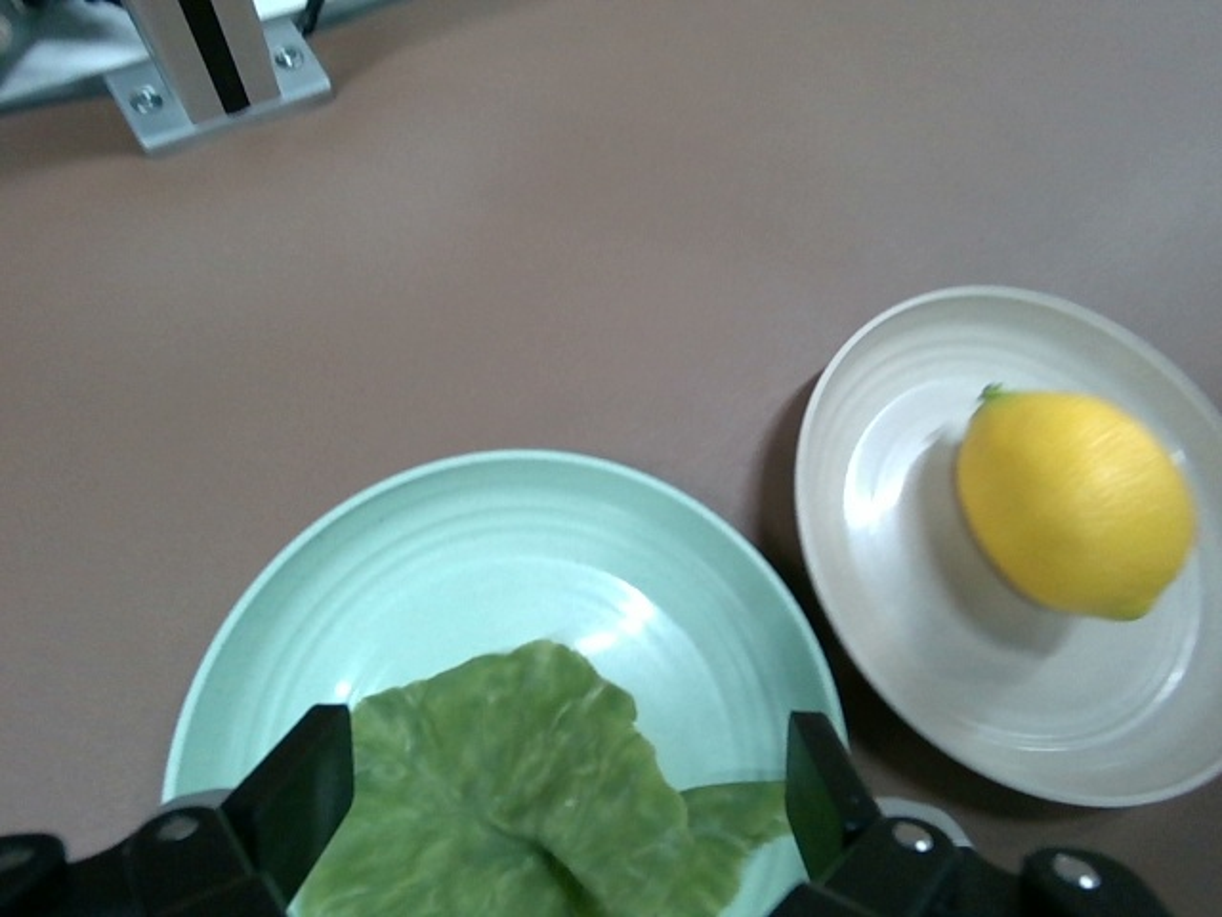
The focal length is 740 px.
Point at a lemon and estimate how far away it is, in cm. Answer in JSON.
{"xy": [1074, 499], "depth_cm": 24.4}
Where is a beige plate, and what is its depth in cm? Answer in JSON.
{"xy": [898, 574], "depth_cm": 29.4}
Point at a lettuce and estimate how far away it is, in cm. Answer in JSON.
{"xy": [516, 784], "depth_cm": 23.3}
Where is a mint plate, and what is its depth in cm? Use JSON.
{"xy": [478, 554], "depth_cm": 27.0}
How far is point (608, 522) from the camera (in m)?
0.273
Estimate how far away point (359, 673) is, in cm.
25.1
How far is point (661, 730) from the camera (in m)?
0.256
